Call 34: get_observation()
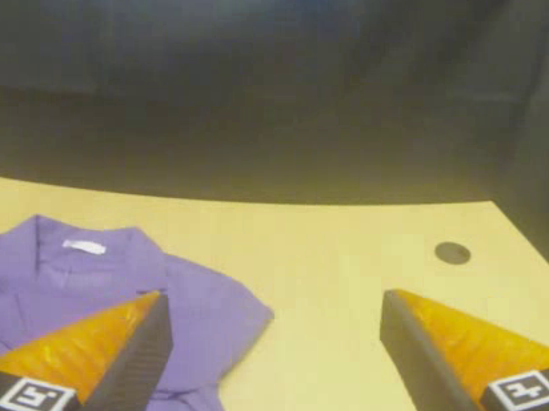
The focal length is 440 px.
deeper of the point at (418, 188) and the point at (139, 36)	The point at (418, 188).
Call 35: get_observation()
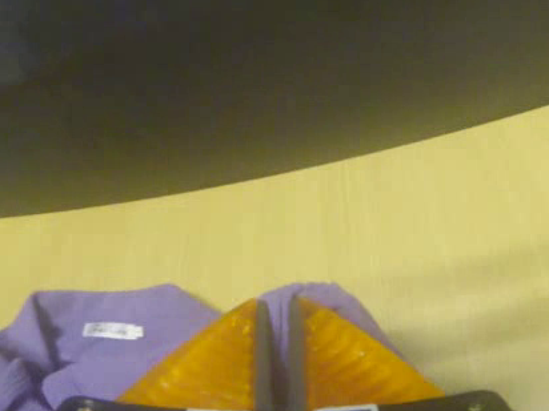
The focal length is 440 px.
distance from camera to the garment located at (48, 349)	29.6 cm.
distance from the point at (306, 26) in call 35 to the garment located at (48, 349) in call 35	33.8 cm.
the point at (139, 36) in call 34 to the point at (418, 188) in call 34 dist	49.4 cm.
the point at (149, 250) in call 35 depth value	35.7 cm.
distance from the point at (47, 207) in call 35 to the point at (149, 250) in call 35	19.8 cm.
